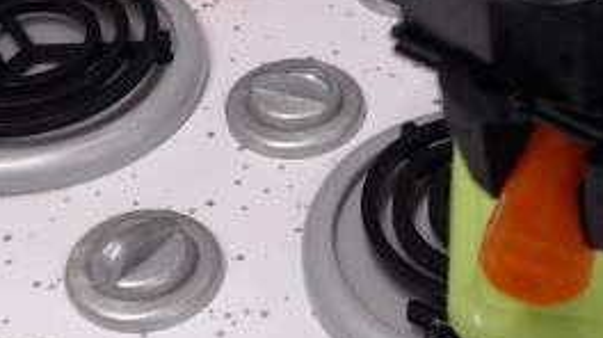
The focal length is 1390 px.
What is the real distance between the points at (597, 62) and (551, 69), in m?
0.013
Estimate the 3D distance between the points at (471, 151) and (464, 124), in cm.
1.3
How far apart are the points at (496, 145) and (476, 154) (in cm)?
0.6
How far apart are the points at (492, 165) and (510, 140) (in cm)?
0.9
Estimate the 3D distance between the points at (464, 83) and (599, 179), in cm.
4.2
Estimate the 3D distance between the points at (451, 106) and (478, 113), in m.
0.009
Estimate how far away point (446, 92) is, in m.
0.351
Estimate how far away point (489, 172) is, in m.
0.374
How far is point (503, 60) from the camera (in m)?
0.329
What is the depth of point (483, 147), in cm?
36.3
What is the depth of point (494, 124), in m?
0.359
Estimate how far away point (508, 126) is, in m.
0.370
